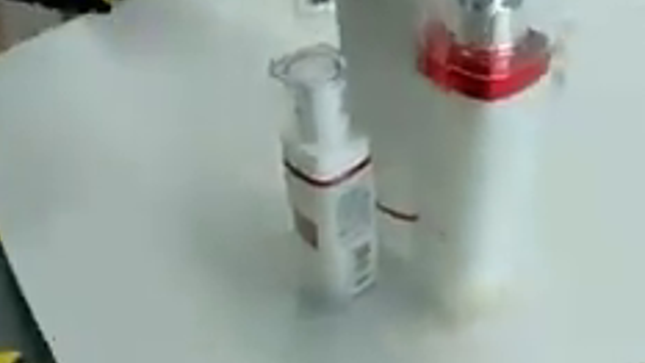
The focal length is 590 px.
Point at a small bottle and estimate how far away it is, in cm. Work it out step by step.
Pixel: (325, 156)
Opposite edges: (285, 179), (370, 167)
Size in pixels = √((370 − 285)² + (179 − 167)²) = 86 px
Actual size ≈ 3.3 cm
Depth = focal length × actual size / size in pixels = 590 × 3.3 / 86 = 22.6 cm
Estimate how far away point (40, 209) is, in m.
0.344
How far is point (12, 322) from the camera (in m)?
0.282
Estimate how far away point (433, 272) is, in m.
0.245
